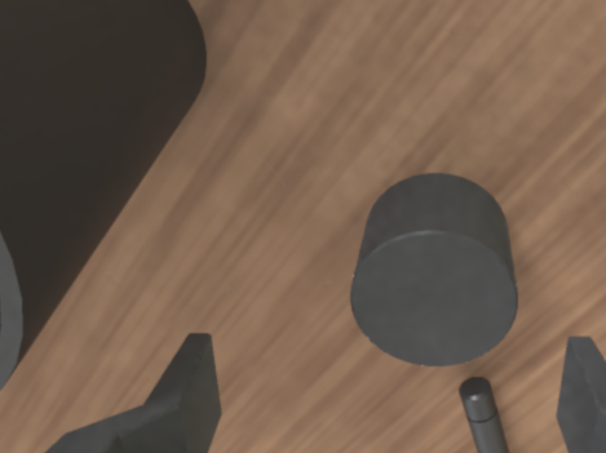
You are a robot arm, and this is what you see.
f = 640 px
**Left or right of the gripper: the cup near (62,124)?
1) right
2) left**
2)

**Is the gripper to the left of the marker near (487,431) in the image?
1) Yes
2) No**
1)

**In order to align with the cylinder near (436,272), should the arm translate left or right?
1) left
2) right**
2)

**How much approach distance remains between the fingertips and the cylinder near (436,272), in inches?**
0.9 inches

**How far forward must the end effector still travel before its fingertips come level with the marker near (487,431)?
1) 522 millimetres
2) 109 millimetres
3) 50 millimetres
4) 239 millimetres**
3)

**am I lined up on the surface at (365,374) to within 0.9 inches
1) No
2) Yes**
1)

